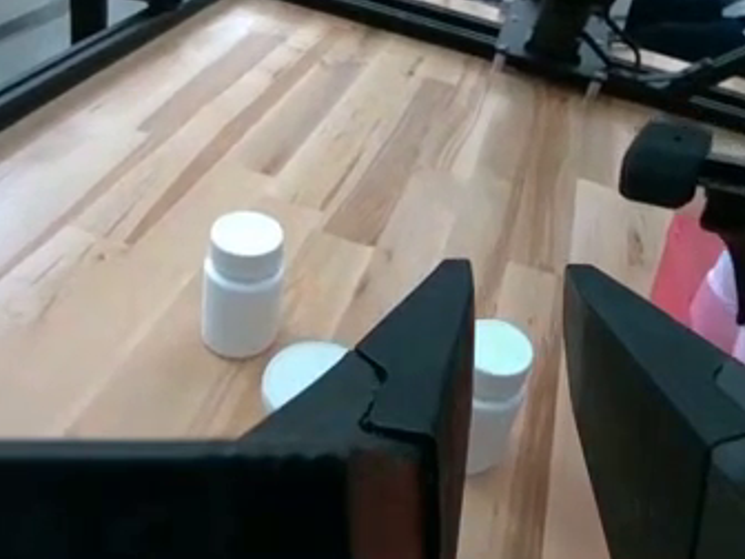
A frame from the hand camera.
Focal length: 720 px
The carried bottle at (715, 300): how far in front of the fingers, along the direction the hand points, in centimetres? Number only.
Answer:
29.2
Which side of the fingers is the carried bottle at (715, 300) on, and how far over, in centimetres? Number only. Count right as positive.
Answer:
14.4
What lateral offset do the fingertips have to make up to be aligned with the white bottle at (242, 296), in centimetres? Number only. Count right as positive.
Answer:
-11.9
Tell me the along-axis distance from the gripper's tips to the white bottle at (242, 296). Measure in centimetres. Number only.
Answer:
21.7
